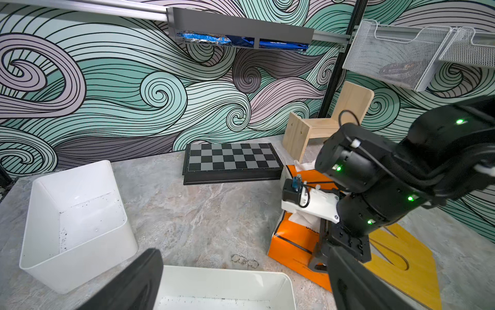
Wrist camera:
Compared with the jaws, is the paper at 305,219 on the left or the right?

Right!

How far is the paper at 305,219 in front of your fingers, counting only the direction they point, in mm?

Estimated 183 mm.

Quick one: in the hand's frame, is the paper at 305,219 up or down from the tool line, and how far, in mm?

It's 160 mm down in the gripper's frame.

